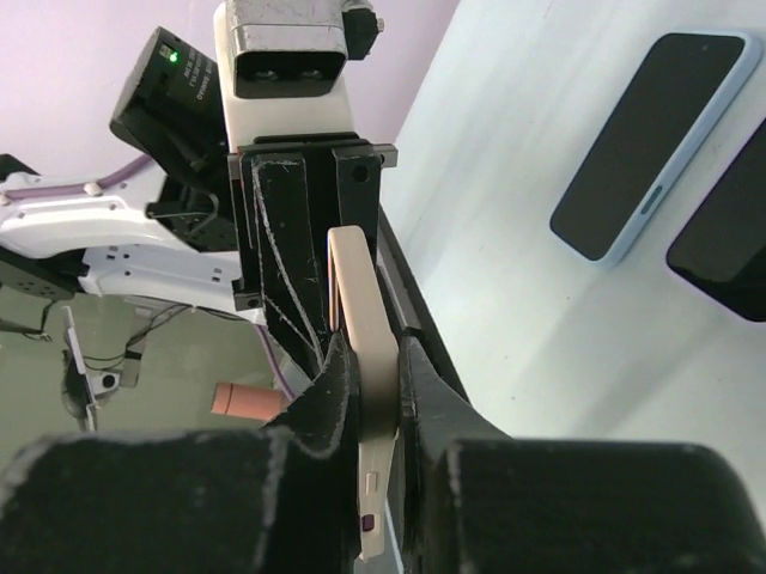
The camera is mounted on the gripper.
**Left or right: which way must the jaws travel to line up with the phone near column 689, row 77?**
right

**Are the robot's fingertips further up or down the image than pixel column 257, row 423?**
up

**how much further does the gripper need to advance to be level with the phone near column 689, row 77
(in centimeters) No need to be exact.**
19cm

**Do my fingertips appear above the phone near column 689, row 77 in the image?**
no

